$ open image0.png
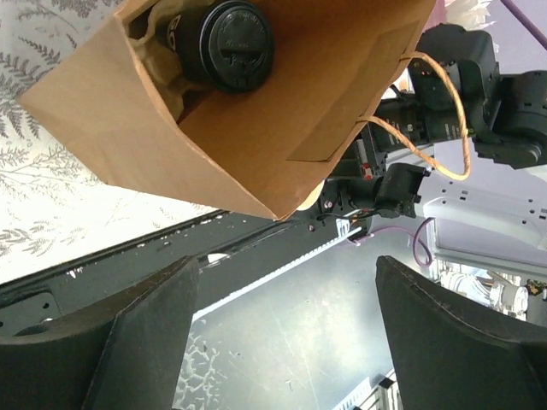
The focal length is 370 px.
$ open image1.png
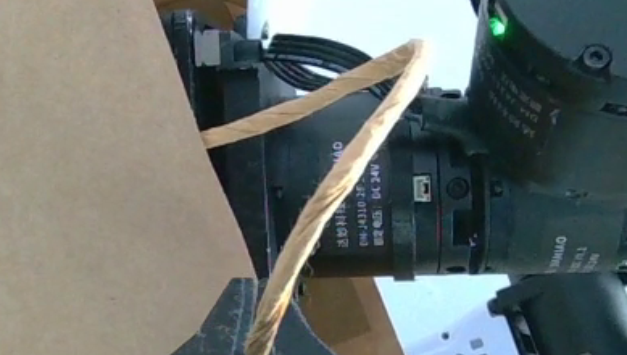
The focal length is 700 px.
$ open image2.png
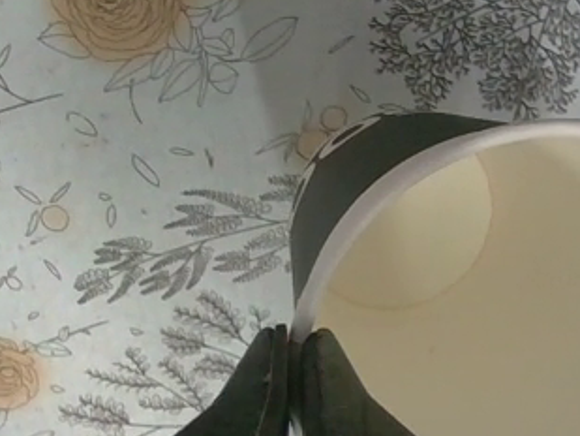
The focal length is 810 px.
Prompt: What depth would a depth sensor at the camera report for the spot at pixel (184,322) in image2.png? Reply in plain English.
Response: The spot at pixel (184,322) in image2.png sits 286 mm from the camera.

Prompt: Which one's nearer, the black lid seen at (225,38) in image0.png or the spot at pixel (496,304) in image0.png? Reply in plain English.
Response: Between the black lid seen at (225,38) in image0.png and the spot at pixel (496,304) in image0.png, the one more in the foreground is the black lid seen at (225,38) in image0.png.

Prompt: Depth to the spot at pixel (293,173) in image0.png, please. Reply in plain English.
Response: Seen from the camera, the spot at pixel (293,173) in image0.png lies at a depth of 243 mm.

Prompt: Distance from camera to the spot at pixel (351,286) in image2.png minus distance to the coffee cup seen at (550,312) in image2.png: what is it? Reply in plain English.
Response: Behind the coffee cup seen at (550,312) in image2.png, at a greater camera distance, sits the spot at pixel (351,286) in image2.png, by 32 mm.

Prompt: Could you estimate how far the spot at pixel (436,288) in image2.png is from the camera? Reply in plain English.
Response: The z-distance from the camera to the spot at pixel (436,288) in image2.png is 235 mm.

